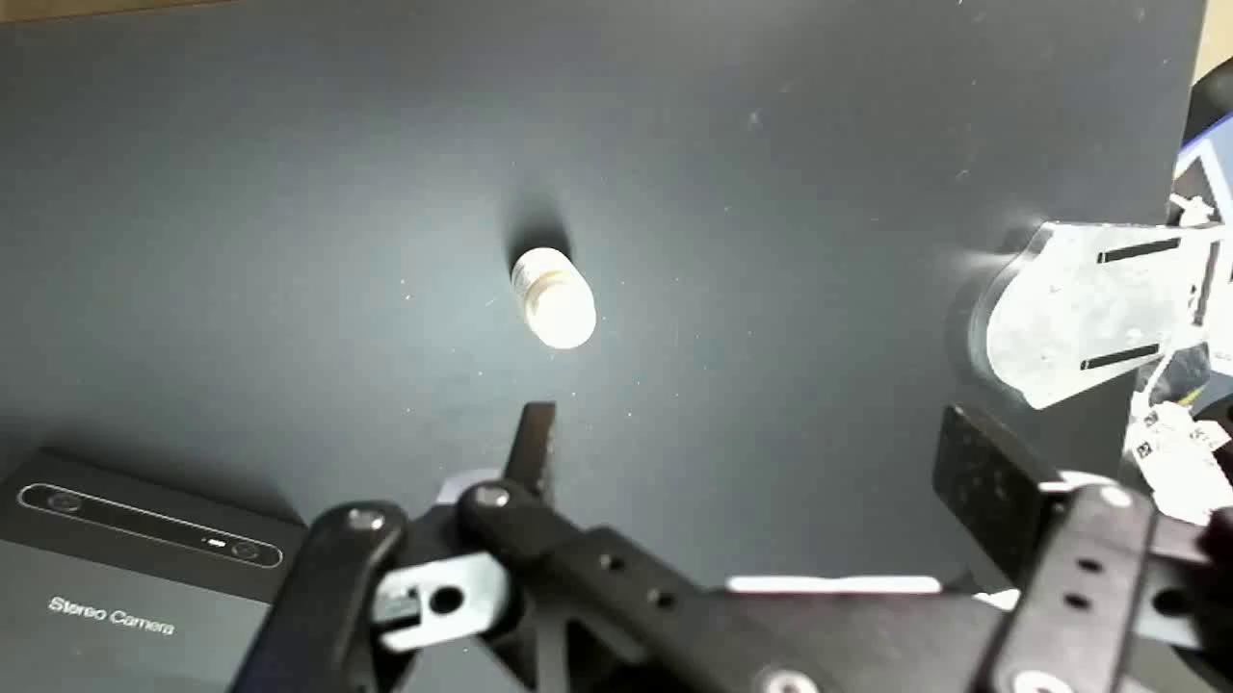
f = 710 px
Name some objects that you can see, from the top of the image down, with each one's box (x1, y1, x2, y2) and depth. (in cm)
- white pill bottle: [512, 247, 596, 349]; 46.1 cm
- white paper tag: [1124, 402, 1233, 525]; 95.0 cm

